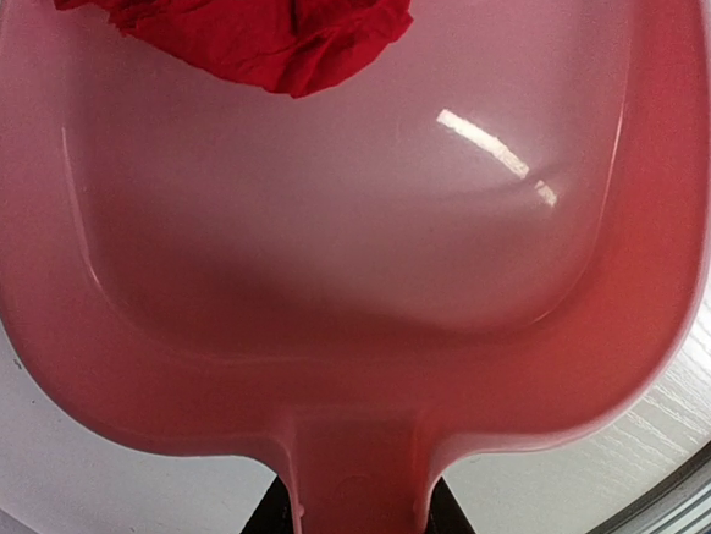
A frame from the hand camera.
depth of the dustpan near (343,248) - 0.09 m
nearer to lens (pixel (131,331) / the red scrap near (246,16)) - The red scrap near (246,16)
camera range to pixel (641,491) - 0.15 m
nearest pick (pixel (645,455), pixel (62,214)) - Pixel (62,214)
3D distance between the red scrap near (246,16) and the dustpan near (343,248) - 0.05 m
pixel (391,314) depth - 0.09 m
pixel (99,274) depth from viewpoint - 0.09 m
